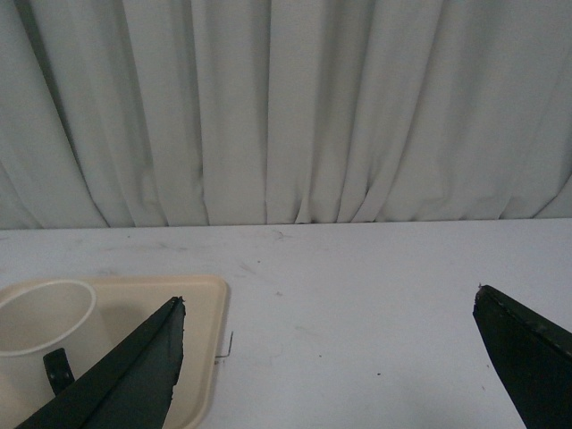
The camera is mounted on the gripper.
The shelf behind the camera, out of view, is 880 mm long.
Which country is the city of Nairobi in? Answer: Kenya
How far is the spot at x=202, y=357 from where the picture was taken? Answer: 39.3 centimetres.
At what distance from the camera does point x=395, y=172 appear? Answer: 56.5 centimetres.
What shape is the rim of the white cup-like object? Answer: Round
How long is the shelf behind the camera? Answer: 880 mm
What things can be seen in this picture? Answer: A white cup, a beige tray, a white table, a pale curtain and dark gripper fingers
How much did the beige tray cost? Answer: Can't tell from the photo
